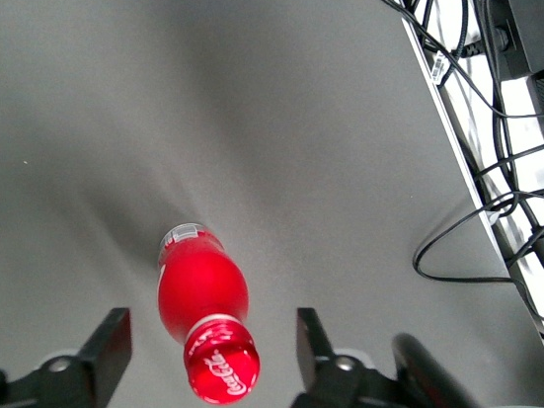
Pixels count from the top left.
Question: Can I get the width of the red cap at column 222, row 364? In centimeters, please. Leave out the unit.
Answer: 2.5

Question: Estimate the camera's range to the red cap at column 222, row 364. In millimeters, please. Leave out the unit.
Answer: 134

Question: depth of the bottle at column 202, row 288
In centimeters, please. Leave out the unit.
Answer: 17.8

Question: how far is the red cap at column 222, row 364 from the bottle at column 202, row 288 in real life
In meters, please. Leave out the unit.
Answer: 0.048

